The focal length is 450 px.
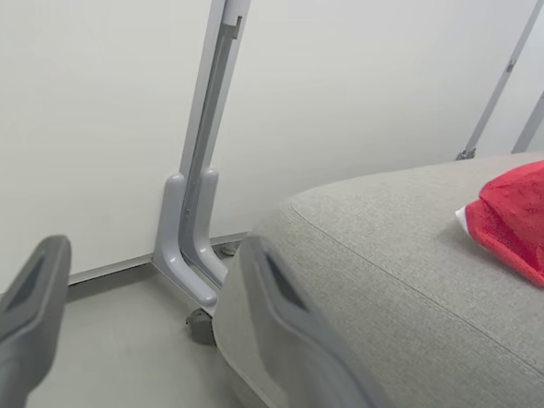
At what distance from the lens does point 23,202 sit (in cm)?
56.3

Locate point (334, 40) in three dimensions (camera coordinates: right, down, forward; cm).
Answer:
(11.1, -30.0, 87.8)

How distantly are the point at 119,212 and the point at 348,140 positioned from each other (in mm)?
584

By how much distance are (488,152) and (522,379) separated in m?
1.302

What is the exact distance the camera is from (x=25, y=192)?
55.9 centimetres

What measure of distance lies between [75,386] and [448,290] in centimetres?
49.4

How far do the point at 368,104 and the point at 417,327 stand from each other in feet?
2.388

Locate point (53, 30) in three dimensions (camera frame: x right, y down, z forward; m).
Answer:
(-0.255, -0.208, 0.497)

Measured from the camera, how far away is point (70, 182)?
605 millimetres

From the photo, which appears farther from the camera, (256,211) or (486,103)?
(486,103)

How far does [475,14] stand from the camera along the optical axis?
3.870 feet

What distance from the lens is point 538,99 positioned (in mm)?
1430

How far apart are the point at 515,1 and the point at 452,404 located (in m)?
1.209

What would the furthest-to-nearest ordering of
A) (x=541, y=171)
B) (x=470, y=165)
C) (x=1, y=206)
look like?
1. (x=470, y=165)
2. (x=1, y=206)
3. (x=541, y=171)

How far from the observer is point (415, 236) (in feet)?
1.611

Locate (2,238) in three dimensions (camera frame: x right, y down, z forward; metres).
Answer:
(-0.370, 0.048, 0.562)

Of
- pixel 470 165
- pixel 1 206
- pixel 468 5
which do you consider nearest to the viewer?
pixel 1 206

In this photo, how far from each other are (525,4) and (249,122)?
931 millimetres

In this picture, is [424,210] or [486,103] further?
[486,103]

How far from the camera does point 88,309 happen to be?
737mm

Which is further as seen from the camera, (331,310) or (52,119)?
(52,119)

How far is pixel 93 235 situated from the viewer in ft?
2.235

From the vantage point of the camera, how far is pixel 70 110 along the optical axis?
0.556 m
